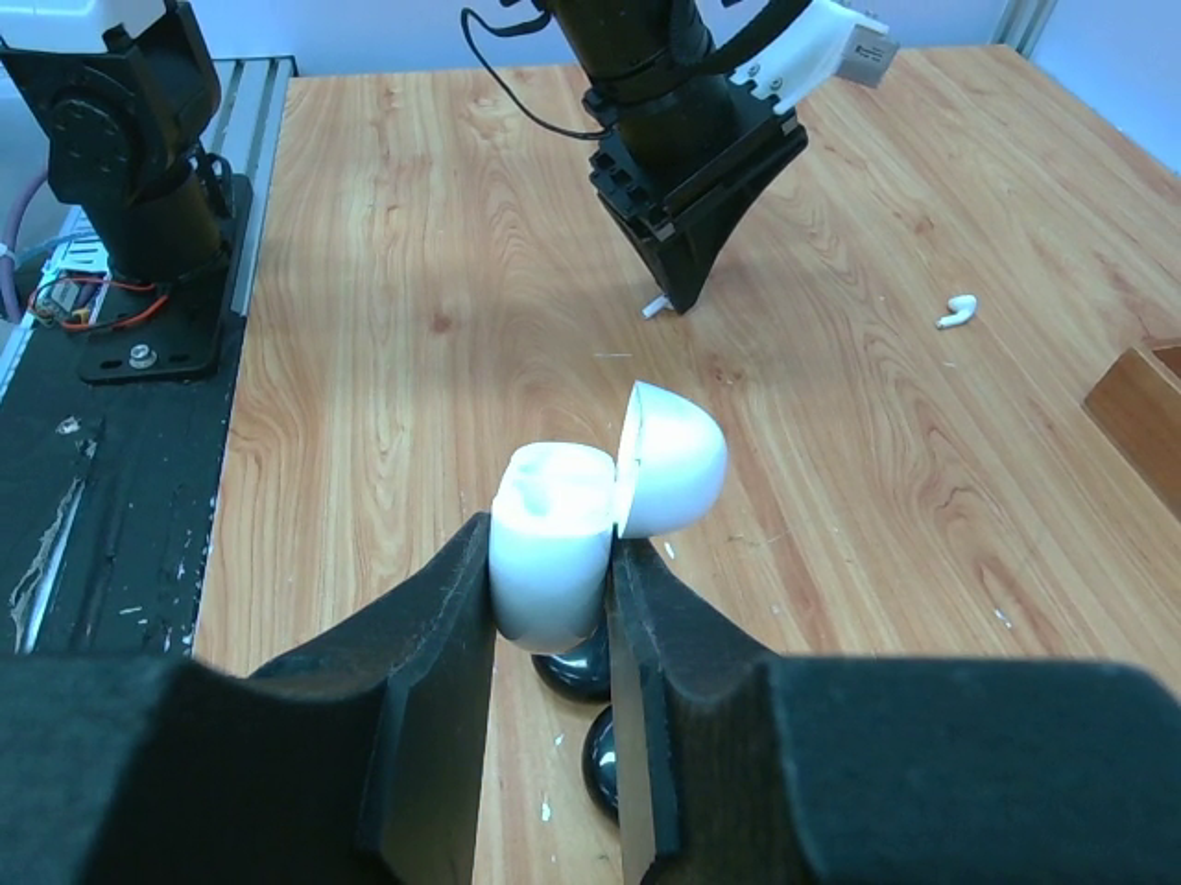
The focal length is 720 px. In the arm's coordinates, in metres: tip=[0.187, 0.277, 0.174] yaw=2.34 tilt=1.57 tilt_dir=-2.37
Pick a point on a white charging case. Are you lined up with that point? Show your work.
White charging case: at (550, 507)
Spot straight below the gripper: (553, 532)
Offset right in the picture ~ -0.001 m
Offset up in the picture ~ -0.012 m (measured in the arm's xy plane; from this camera angle, the point appears above the landing spot)
Picture right, in the arm's axes = (cos(yaw), sin(yaw)) = (cos(2.34), sin(2.34)) = (-0.696, 0.718)
Picture up, in the arm's axes = (-sin(yaw), cos(yaw)) = (-0.718, -0.696)
Move = offset right * picture right + offset up * picture up = -0.001 * (-0.696, 0.718) + (-0.012) * (-0.718, -0.696) = (0.009, 0.008) m
Target = tip + move = (0.187, 0.277) + (0.009, 0.008) = (0.196, 0.285) m
Length of the move = sqrt(0.009**2 + 0.008**2) = 0.012 m
Lined up (within 0.02 m)? 0.012 < 0.02, so yes
